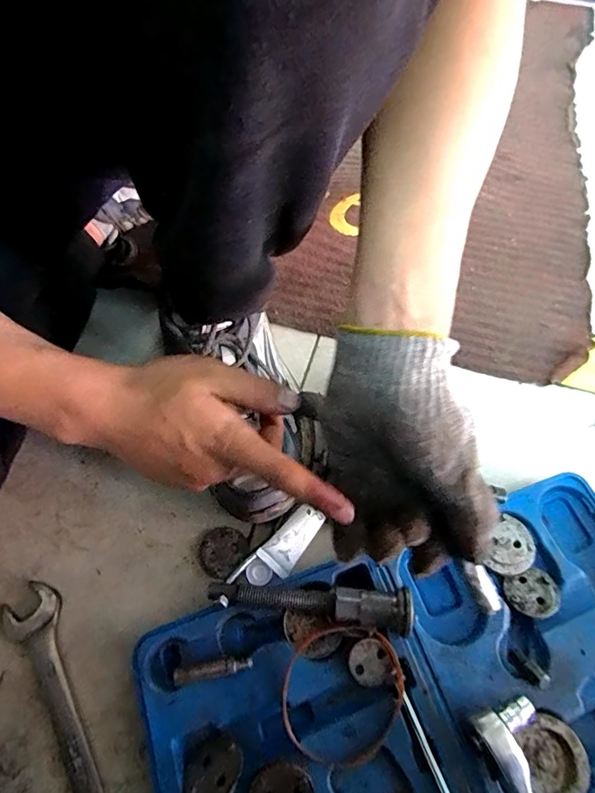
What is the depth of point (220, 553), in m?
0.391
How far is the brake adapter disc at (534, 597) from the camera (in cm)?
36.9
